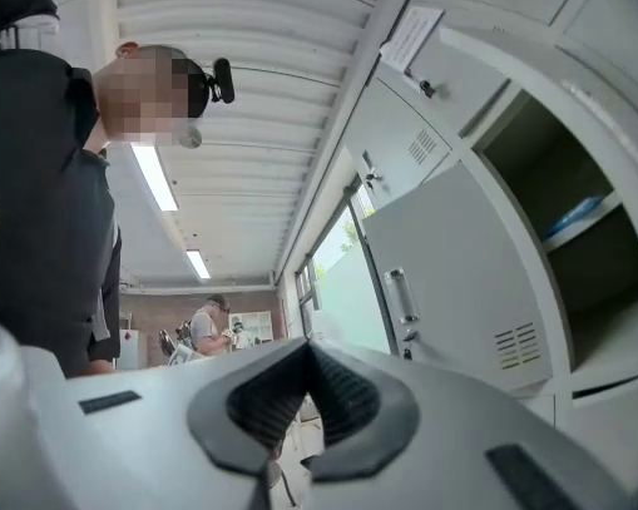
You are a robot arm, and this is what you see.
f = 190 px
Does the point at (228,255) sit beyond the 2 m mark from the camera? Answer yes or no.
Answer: yes
